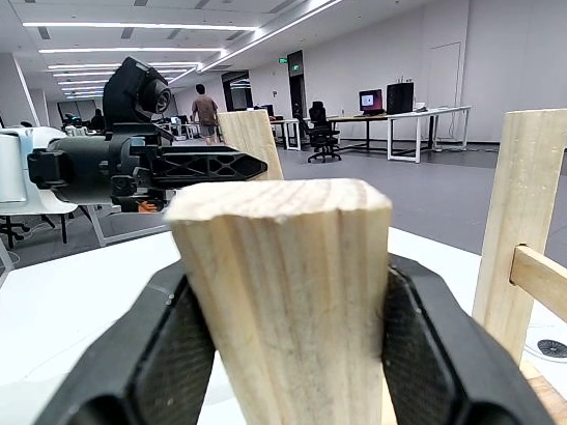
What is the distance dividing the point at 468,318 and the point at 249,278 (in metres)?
0.044

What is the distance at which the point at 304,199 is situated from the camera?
0.069m

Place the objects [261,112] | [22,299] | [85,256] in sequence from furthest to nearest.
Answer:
[85,256]
[22,299]
[261,112]

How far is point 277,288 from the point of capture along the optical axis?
2.60 inches

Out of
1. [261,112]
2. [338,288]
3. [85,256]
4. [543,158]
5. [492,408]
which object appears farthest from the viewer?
[85,256]

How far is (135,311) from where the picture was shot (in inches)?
2.51

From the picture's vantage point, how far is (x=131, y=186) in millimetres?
218

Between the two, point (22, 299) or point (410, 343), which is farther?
point (22, 299)

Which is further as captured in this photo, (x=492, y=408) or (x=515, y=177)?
(x=515, y=177)

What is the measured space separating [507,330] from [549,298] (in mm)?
48

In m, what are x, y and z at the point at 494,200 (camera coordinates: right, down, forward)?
(0.126, -0.007, 0.182)

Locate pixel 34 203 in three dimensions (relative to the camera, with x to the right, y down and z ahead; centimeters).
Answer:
(-17.7, -0.6, 23.5)

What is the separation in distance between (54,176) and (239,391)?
0.214m

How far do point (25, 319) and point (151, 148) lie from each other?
42.0 cm

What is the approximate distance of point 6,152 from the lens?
22.4 cm

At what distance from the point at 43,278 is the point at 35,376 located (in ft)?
1.032

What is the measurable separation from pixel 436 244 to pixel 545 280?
1.279ft

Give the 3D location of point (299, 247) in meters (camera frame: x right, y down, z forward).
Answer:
(0.003, 0.007, 0.064)

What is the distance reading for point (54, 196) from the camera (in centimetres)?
23.9

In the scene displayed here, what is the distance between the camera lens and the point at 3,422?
0.938 feet

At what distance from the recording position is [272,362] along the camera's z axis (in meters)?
0.073

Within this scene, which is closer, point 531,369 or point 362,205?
point 362,205

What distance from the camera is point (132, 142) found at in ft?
0.742
